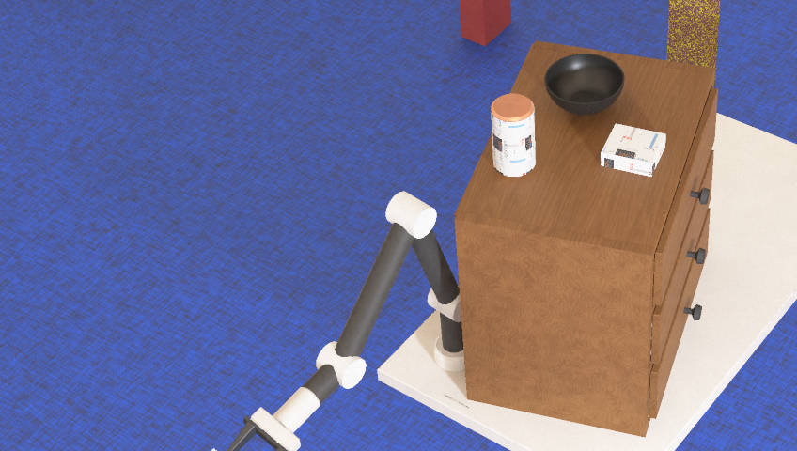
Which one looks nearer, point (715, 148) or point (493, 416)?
point (493, 416)

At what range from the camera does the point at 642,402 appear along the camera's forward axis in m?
2.902

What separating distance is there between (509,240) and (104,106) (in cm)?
231.3

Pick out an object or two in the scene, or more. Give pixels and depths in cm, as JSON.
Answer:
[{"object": "can", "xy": [513, 134], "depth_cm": 274.7}, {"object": "box", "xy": [632, 149], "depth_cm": 279.8}]

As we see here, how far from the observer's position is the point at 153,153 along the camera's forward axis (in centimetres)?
467.1

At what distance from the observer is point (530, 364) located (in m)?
2.929

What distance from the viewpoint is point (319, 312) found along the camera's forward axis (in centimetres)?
421.7

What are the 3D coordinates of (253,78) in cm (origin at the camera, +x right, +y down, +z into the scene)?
(-39.2, -39.7, 486.5)

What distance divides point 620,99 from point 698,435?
1.181m

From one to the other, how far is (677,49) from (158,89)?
1.415m

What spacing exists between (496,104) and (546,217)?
0.618ft

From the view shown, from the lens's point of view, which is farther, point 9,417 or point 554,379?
point 9,417

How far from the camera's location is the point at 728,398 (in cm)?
393.8

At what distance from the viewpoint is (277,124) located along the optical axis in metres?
4.719

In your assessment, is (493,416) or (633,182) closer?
(633,182)

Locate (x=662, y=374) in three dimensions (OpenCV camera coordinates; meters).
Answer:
(0.429, 0.242, 2.932)

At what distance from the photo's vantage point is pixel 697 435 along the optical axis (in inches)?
152.41

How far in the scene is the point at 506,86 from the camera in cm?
476.2
